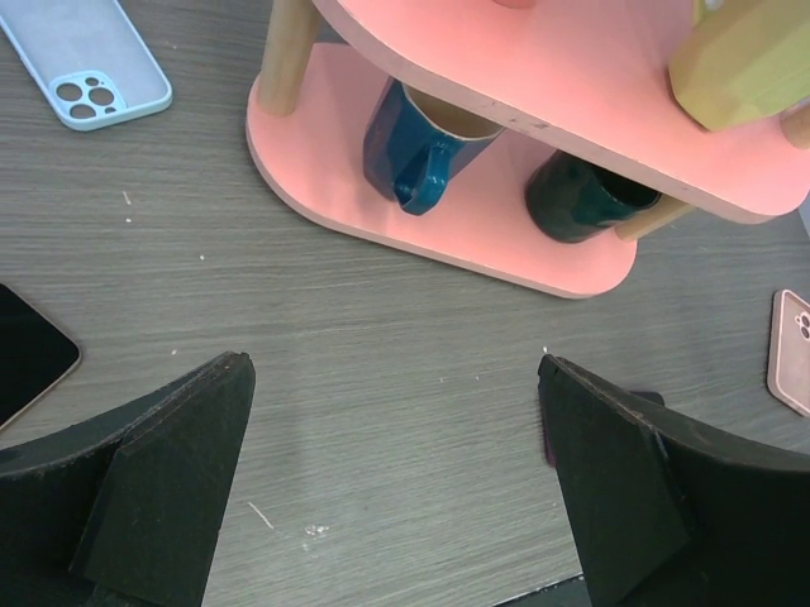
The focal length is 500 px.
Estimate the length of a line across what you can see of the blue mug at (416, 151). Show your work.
True span ≈ 7.3 cm
Opposite edges: (368, 129), (458, 171)
Span in the image = √((458 − 368)² + (171 − 129)²) = 99 px
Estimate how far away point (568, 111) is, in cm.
27.1
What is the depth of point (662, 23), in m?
0.336
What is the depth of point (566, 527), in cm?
41.3
